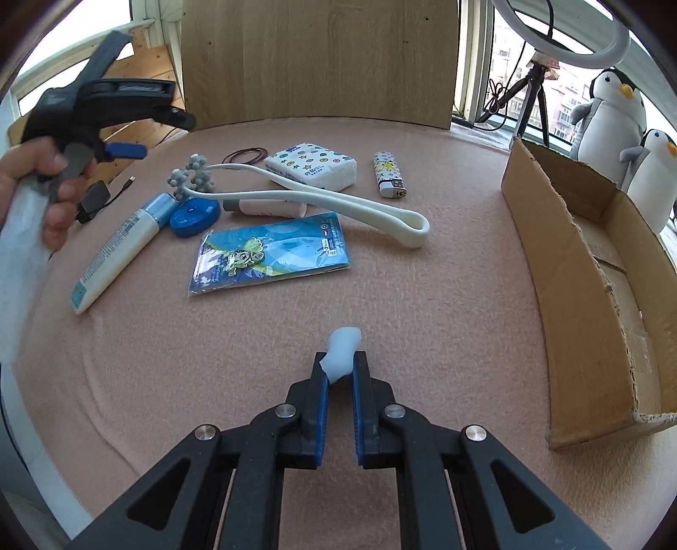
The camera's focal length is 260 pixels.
Operator: Determine whether pixel column 534, row 161 is positioned farther from the camera than pixel column 444, row 436.
A: Yes
B: No
Robot: A: Yes
Operator: What depth would a depth sensor at the camera report for pixel column 429, row 442?
A: 0.030 meters
B: 0.062 meters
C: 0.043 meters
D: 0.088 meters
Robot: B: 0.062 meters
Operator: What is the distance between pixel column 367, row 248 and pixel column 534, row 161, measured point to point?
A: 0.278 meters
B: 0.159 meters
C: 0.854 meters
D: 0.487 meters
Robot: B: 0.159 meters
Operator: Estimate the camera's range to pixel column 367, row 248.
A: 0.176 meters
B: 0.269 meters
C: 0.115 meters
Robot: A: 0.176 meters
